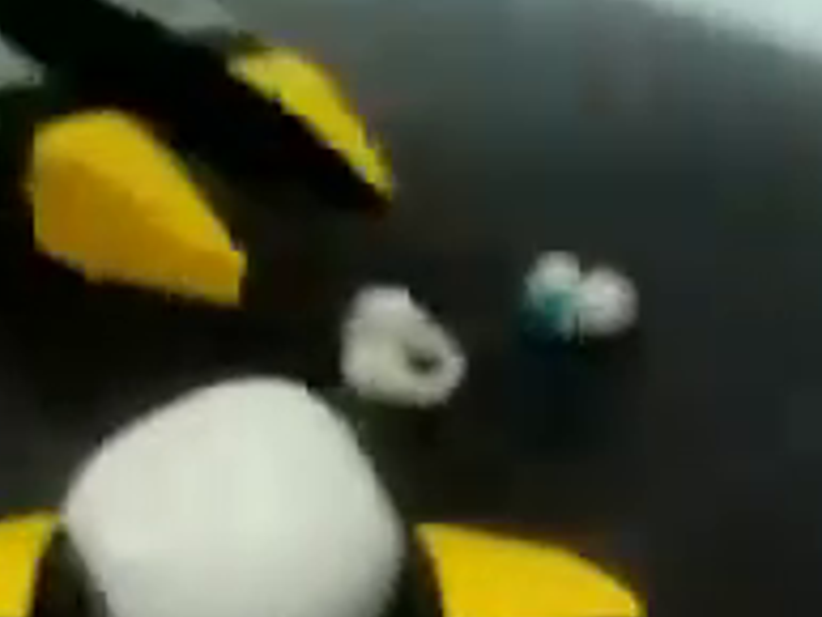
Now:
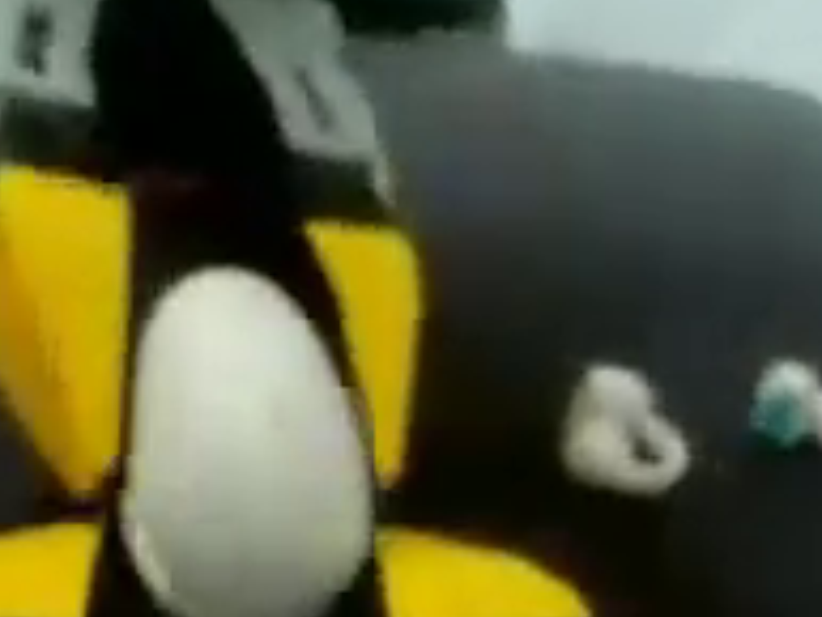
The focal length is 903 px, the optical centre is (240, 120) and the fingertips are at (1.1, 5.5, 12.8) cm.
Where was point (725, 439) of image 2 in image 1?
[497, 339]
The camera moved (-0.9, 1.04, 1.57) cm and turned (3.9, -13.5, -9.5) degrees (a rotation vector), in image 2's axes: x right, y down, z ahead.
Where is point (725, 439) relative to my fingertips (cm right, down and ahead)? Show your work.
In image 1: (497, 339)
Lens distortion: too large to triangulate
Estimated depth ≈ 18.0 cm
Right of the camera ≈ 11.4 cm
Down from the camera ≈ 7.5 cm
From the fingertips = (right, down, depth) - fingertips = (11.4, 7.5, 18.0) - (1.1, 5.5, 12.8) = (10.3, 2.0, 5.2) cm
If I closed now, would that point be between the fingertips? no
